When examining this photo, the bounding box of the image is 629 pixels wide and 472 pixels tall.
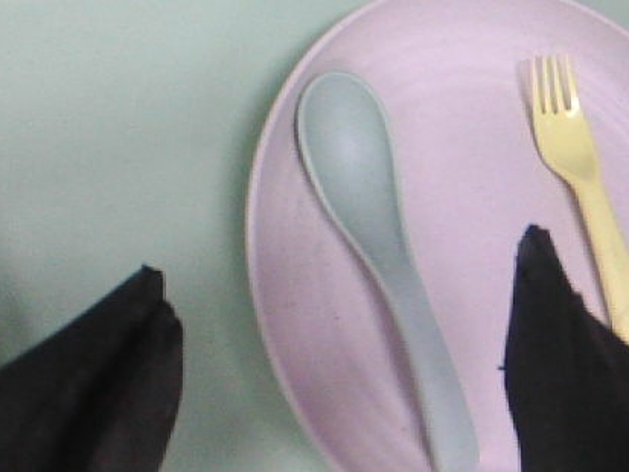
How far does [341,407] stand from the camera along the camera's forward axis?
0.251 metres

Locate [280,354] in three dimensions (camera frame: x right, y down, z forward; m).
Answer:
(-0.010, 0.036, 0.236)

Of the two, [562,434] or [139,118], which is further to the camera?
[139,118]

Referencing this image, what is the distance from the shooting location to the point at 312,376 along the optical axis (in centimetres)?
24.8

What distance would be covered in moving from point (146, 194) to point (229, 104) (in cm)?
4.6

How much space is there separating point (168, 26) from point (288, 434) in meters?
0.153

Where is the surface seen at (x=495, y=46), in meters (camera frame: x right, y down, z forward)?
(0.081, -0.085, 0.324)

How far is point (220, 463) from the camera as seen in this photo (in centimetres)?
24.9

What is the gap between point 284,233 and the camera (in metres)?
0.267

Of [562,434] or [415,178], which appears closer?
[562,434]

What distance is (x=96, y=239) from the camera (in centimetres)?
25.5

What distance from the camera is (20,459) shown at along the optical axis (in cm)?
7.5

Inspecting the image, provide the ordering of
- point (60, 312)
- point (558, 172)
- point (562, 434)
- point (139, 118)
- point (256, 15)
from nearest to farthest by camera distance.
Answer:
point (562, 434) → point (60, 312) → point (139, 118) → point (256, 15) → point (558, 172)

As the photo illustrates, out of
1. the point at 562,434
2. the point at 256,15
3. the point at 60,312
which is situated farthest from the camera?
the point at 256,15

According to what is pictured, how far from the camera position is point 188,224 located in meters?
0.265

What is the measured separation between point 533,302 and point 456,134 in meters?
0.206

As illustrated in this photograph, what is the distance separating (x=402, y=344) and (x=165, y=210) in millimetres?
95

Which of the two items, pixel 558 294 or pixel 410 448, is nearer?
pixel 558 294

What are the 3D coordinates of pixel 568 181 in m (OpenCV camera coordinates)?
(0.108, -0.023, 0.312)

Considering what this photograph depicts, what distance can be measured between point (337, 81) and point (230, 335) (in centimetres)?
10.1

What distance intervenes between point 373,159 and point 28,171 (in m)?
0.120

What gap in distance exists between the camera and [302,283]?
0.265m

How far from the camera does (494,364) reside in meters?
0.287
